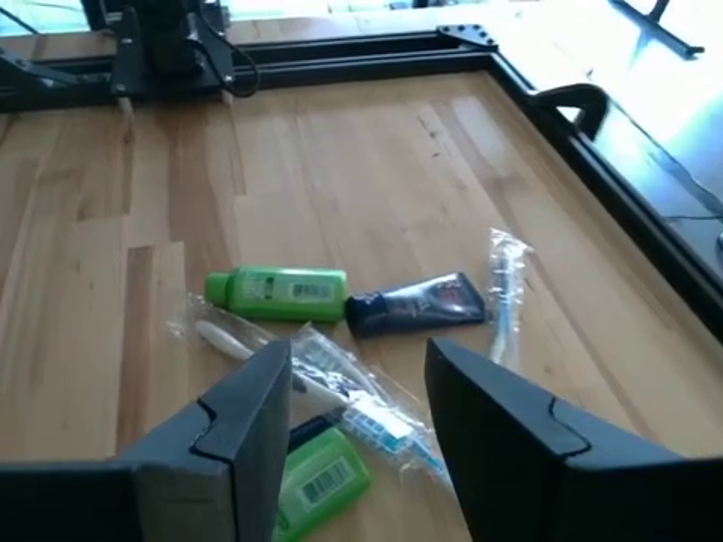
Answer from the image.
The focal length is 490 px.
Prompt: I'd like to know the width of the green bottle located at 276,291. Give it in centimeters.
Response: 3.6cm.

Prompt: Sanity check: how long is the green bottle located at 276,291 really? Give it in centimeters.
Response: 9.6cm.

Prompt: Using depth, how far is the dark blue tube located at 419,306 from the green bottle located at 276,291? Give it in centimeters.
Response: 9.7cm.

